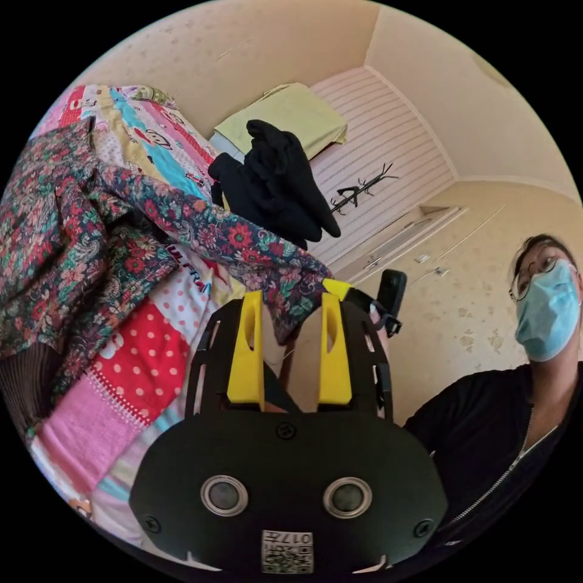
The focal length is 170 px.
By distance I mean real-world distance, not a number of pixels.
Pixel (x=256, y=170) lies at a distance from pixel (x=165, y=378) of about 452 mm.
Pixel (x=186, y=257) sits 242 mm from the camera.
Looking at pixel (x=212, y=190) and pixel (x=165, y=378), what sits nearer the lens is pixel (x=165, y=378).
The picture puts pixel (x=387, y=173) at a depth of 1490 mm.
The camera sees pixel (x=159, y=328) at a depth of 166 mm.
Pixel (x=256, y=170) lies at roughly 349 mm from the camera.
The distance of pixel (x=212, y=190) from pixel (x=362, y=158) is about 1868 mm.
